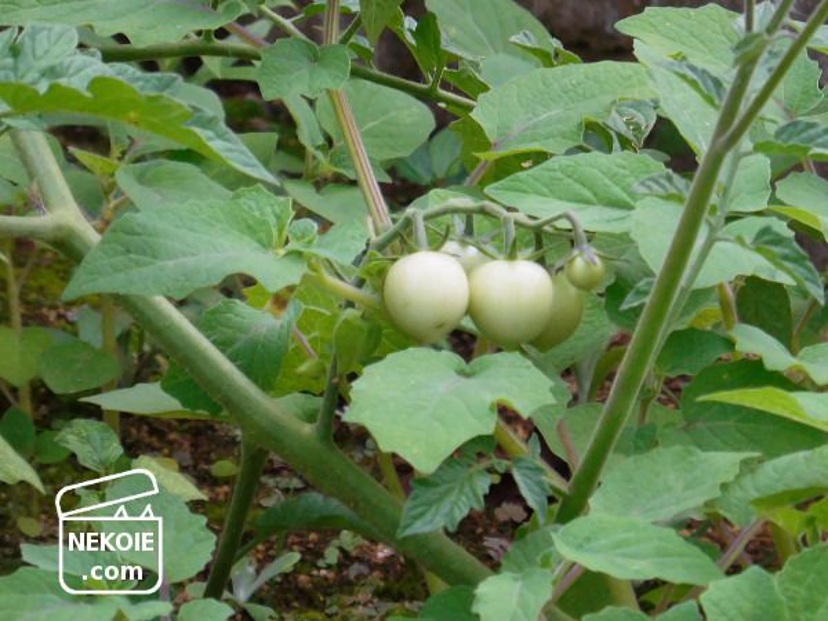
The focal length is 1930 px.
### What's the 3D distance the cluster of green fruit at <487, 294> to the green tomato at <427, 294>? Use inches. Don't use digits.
One inch.

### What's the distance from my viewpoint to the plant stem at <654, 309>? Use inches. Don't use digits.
Twenty-two inches.

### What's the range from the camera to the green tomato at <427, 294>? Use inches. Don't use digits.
Twenty-three inches.

